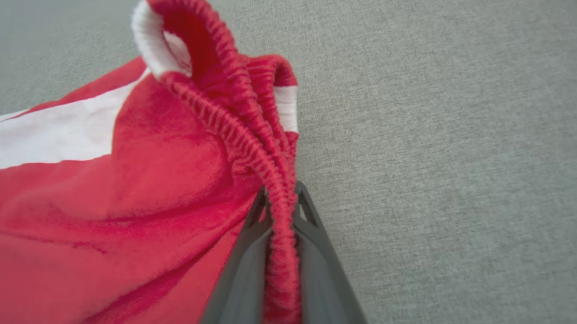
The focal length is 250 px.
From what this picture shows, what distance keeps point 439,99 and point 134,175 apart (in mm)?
171

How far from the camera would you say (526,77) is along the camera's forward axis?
0.148 metres

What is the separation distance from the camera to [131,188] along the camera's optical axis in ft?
0.407

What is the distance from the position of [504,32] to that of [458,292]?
0.159m

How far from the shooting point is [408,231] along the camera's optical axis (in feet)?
0.404

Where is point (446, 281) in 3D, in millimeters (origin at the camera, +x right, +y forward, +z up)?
(70, 114, -53)

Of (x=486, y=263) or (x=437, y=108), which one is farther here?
(x=437, y=108)

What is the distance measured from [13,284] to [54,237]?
3.4 cm

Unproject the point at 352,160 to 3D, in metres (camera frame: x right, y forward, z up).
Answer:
(0.034, 0.139, 0.001)

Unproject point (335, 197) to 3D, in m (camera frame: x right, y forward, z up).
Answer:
(0.024, 0.133, -0.019)

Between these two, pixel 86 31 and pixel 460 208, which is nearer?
pixel 460 208

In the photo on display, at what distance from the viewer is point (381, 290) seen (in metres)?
0.116

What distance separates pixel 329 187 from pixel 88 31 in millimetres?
277

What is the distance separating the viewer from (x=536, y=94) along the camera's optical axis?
14.3cm

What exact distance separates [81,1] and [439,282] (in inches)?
16.78

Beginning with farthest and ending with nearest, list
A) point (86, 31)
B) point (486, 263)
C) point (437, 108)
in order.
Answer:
point (86, 31)
point (437, 108)
point (486, 263)

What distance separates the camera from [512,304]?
0.354 feet

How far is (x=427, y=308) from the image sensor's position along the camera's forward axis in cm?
11.1

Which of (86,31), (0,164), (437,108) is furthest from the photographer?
(86,31)

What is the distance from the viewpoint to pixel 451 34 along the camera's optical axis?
16.6cm

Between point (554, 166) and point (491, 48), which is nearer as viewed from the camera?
point (554, 166)

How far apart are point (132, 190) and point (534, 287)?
0.625 feet

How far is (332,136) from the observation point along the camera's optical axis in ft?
0.479
